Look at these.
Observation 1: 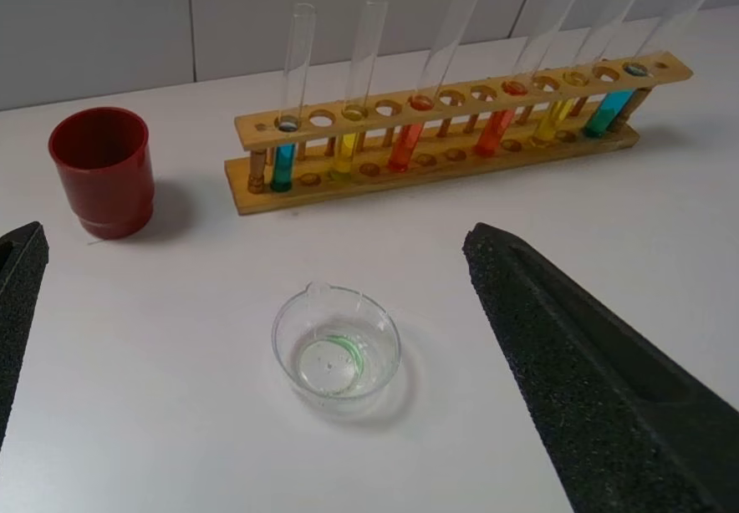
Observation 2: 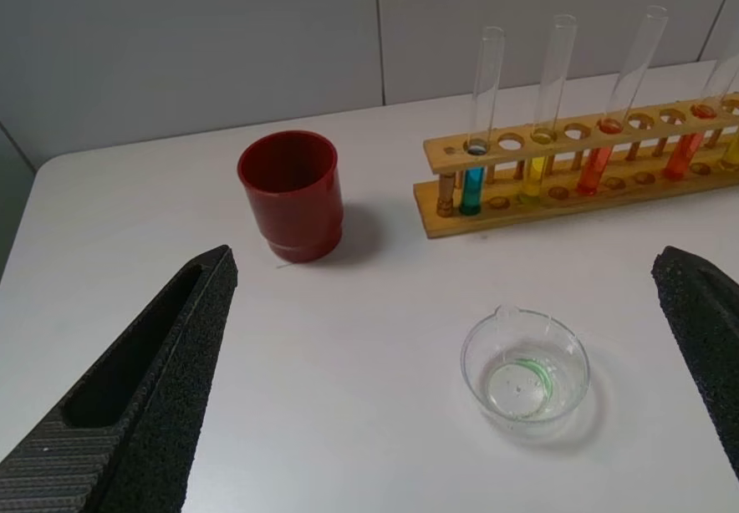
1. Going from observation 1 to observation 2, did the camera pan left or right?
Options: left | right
left
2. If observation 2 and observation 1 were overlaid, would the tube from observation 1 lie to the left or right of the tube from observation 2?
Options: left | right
left
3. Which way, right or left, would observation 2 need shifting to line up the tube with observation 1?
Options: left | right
left
